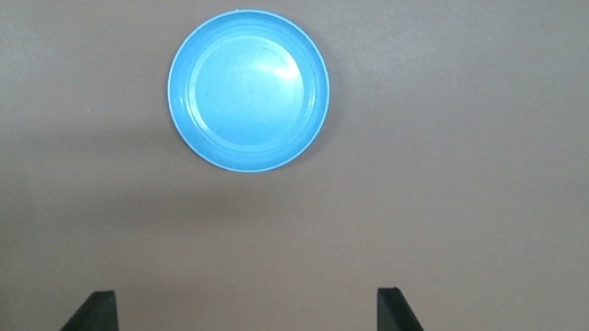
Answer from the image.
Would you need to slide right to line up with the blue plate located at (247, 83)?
no
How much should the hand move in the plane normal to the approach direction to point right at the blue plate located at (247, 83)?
left 2.2 centimeters and up 8.0 centimeters
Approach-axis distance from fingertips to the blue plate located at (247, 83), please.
39.9 centimeters
